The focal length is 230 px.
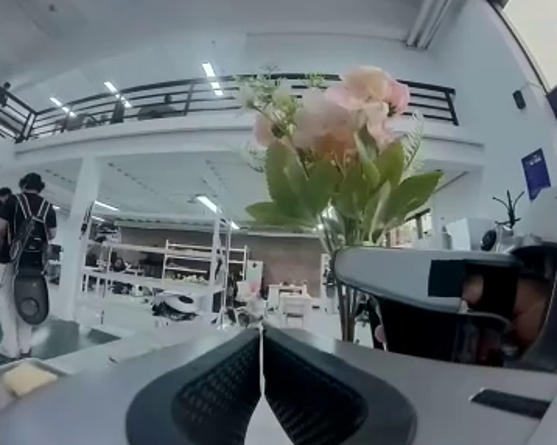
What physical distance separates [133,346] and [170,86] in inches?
138.72

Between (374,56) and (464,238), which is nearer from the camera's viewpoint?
(464,238)

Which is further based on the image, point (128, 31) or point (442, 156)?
point (128, 31)

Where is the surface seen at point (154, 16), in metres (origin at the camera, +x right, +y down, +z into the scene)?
(-2.186, -3.785, 3.091)

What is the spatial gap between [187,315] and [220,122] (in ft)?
7.007

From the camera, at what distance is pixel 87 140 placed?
254.9 cm

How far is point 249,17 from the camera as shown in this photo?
3.072 m

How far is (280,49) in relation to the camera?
3.305 m

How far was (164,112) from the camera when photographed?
2.873 meters

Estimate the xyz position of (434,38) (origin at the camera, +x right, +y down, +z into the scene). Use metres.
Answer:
(2.499, -2.838, 2.752)

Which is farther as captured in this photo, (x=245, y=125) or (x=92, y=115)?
(x=92, y=115)

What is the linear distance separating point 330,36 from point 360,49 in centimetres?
51.7

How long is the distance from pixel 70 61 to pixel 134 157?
3.905m

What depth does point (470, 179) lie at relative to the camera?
2.549 m

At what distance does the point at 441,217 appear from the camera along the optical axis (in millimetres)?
3175

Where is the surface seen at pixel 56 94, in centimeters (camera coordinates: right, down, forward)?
(-631.1, -371.7, 456.5)

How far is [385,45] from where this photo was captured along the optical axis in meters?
3.102

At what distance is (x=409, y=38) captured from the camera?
111.96 inches

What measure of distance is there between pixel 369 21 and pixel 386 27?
0.289 m

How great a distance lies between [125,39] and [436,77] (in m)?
5.578

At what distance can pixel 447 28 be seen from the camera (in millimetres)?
2480
